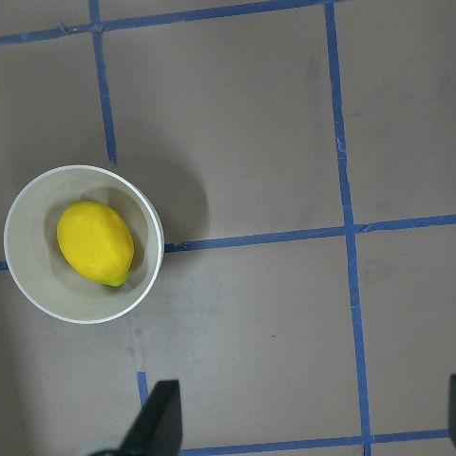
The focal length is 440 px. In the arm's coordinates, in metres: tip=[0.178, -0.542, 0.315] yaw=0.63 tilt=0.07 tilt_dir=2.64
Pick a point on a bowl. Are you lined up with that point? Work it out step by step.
Bowl: pixel (30, 279)
Where the gripper would land: (302, 271)
Error right in the image ≈ -0.266 m
Error up in the image ≈ 0.005 m
Image right, in the arm's axes = (cos(yaw), sin(yaw)) = (cos(0.63), sin(0.63)) = (0.808, 0.589)
Image up, in the arm's axes = (-sin(yaw), cos(yaw)) = (-0.589, 0.808)
Move = error right × image right + error up × image up = -0.266 × (0.808, 0.589) + 0.005 × (-0.589, 0.808) = (-0.218, -0.153) m
Goal = tip + move = (0.178, -0.542) + (-0.218, -0.153) = (-0.040, -0.695) m
Length of the move = √((-0.218)² + (-0.153)²) = 0.266 m
Lined up (within 0.02 m)? 0.266 ≥ 0.02, so no
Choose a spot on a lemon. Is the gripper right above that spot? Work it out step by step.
Lemon: pixel (95, 242)
Where the gripper would land: (302, 271)
Error right in the image ≈ -0.201 m
Error up in the image ≈ 0.039 m
Image right, in the arm's axes = (cos(yaw), sin(yaw)) = (cos(0.63), sin(0.63)) = (0.808, 0.589)
Image up, in the arm's axes = (-sin(yaw), cos(yaw)) = (-0.589, 0.808)
Move = error right × image right + error up × image up = -0.201 × (0.808, 0.589) + 0.039 × (-0.589, 0.808) = (-0.185, -0.087) m
Goal = tip + move = (0.178, -0.542) + (-0.185, -0.087) = (-0.007, -0.629) m
Length of the move = √((-0.185)² + (-0.087)²) = 0.204 m
Lined up (within 0.02 m)? 0.204 ≥ 0.02, so no
